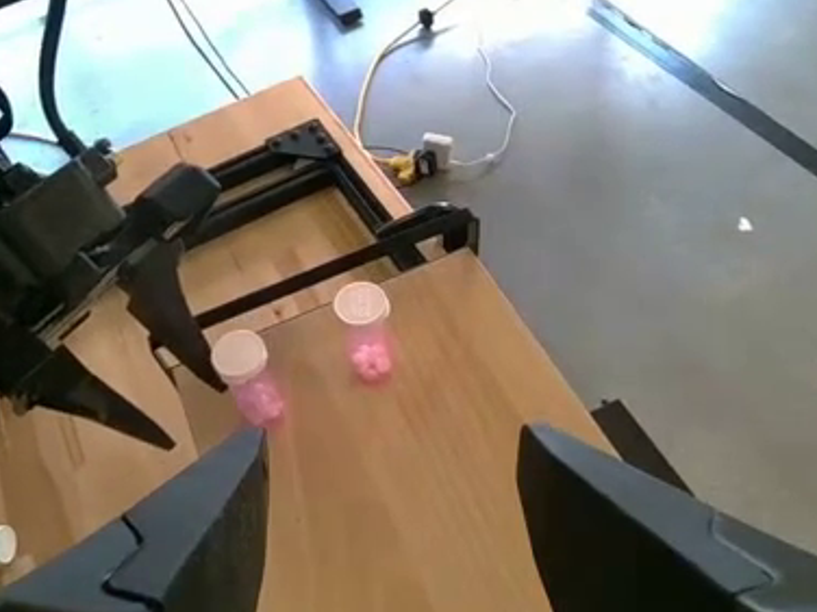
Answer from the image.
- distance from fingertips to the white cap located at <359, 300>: 242 millimetres
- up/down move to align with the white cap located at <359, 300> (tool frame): down by 52 millimetres
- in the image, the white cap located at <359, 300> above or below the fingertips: above
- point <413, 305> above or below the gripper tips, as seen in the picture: above
